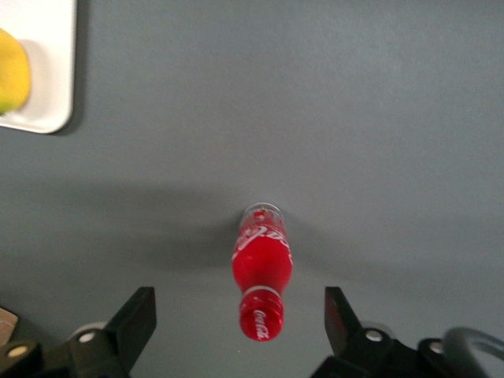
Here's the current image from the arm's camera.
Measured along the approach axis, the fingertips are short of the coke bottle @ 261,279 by 5.6 centimetres.
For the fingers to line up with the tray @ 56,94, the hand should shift 21.0 centimetres left.
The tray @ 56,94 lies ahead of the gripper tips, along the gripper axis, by 19.2 centimetres.
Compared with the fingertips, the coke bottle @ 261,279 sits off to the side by 1.4 centimetres right.
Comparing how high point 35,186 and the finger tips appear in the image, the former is higher.
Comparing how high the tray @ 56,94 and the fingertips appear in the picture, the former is higher.
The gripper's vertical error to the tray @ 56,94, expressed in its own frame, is 13.4 centimetres up.
